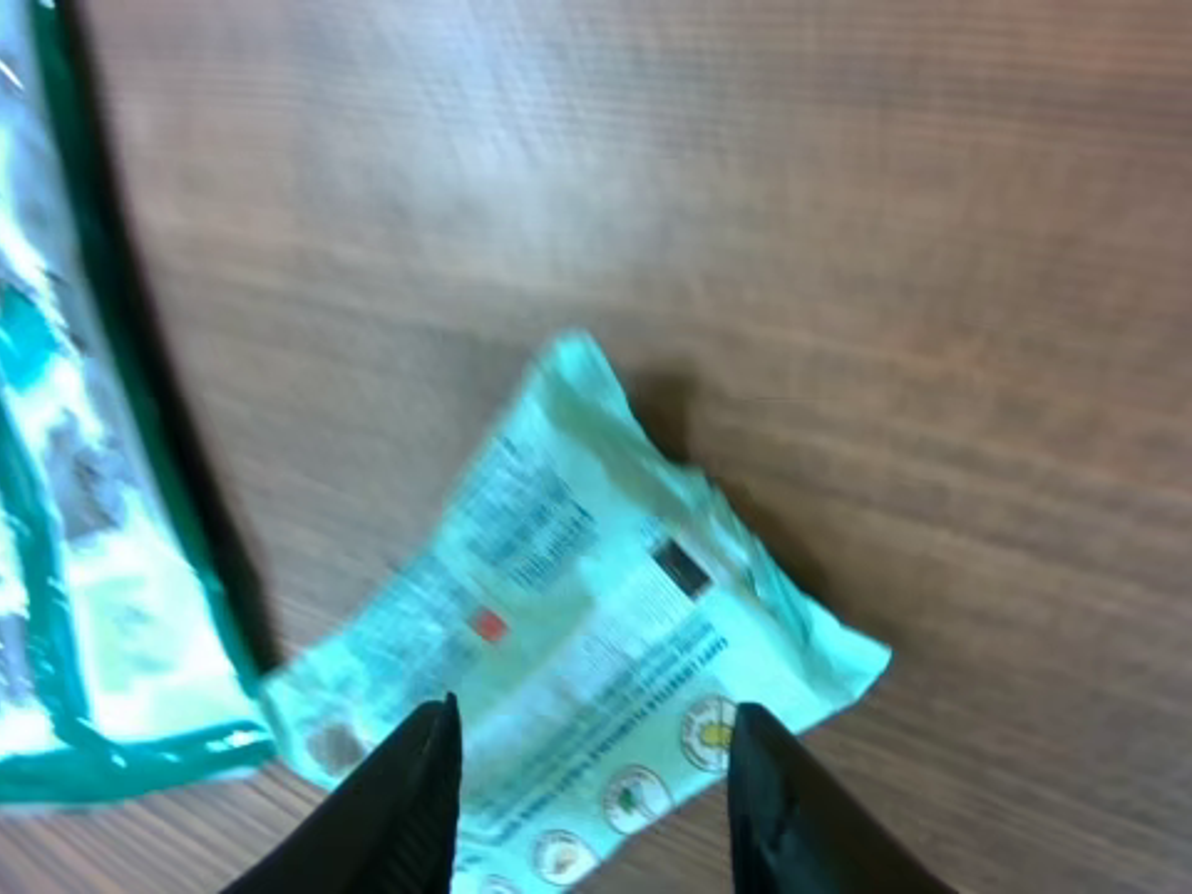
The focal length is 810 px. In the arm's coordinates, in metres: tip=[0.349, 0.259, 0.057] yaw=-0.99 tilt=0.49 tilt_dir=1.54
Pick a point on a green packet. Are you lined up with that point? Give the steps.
Green packet: pixel (592, 607)
Going straight down, the gripper lands at: (704, 611)
Offset right in the picture ~ -0.019 m
Offset up in the picture ~ -0.002 m
Picture right, in the arm's axes = (cos(yaw), sin(yaw)) = (cos(-0.99), sin(-0.99)) = (0.549, -0.836)
Picture up, in the arm's axes = (-sin(yaw), cos(yaw)) = (0.836, 0.549)
Move = offset right * picture right + offset up * picture up = -0.019 * (0.549, -0.836) + (-0.002) * (0.836, 0.549) = (-0.012, 0.015) m
New position = tip + move = (0.349, 0.259) + (-0.012, 0.015) = (0.337, 0.274) m
Distance to move = sqrt((-0.012)**2 + 0.015**2) = 0.019 m
Lined up (within 0.02 m)? 0.019 < 0.02, so yes
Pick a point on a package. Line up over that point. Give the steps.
Package: pixel (90, 671)
Going straight down, the gripper lands at: (704, 611)
Offset right in the picture ~ -0.190 m
Offset up in the picture ~ -0.054 m
Picture right, in the arm's axes = (cos(yaw), sin(yaw)) = (cos(-0.99), sin(-0.99)) = (0.549, -0.836)
Picture up, in the arm's axes = (-sin(yaw), cos(yaw)) = (0.836, 0.549)
Move = offset right * picture right + offset up * picture up = -0.190 * (0.549, -0.836) + (-0.054) * (0.836, 0.549) = (-0.149, 0.129) m
New position = tip + move = (0.349, 0.259) + (-0.149, 0.129) = (0.200, 0.388) m
Distance to move = sqrt((-0.149)**2 + 0.129**2) = 0.197 m
Lined up before the move (within 0.02 m)? 0.197 >= 0.02, so no
